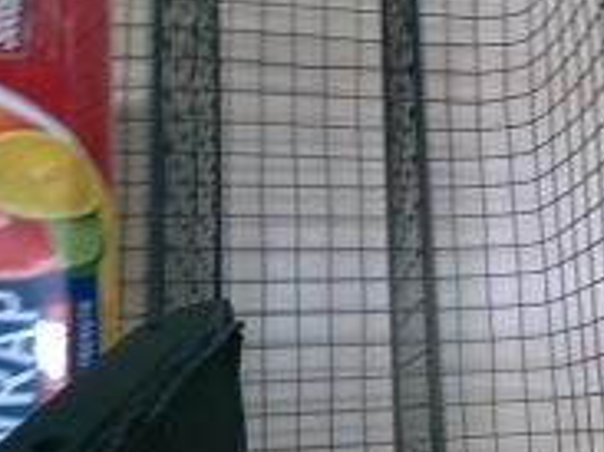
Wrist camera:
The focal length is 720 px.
Find the real distance, not the image one, between the spot at pixel (272, 8) and the spot at pixel (348, 357). (Unit: centimeters) Number only.
=> 16.5
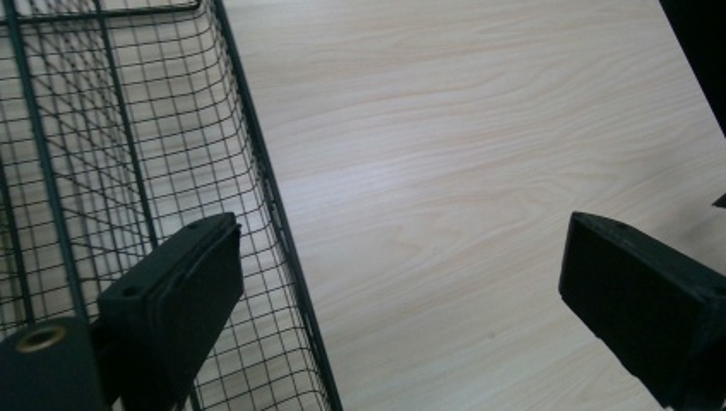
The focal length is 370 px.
Find the real distance, not the image one, between the spot at pixel (211, 134) and the spot at pixel (630, 213). (Unit: centimeters) Number only.
=> 40.6
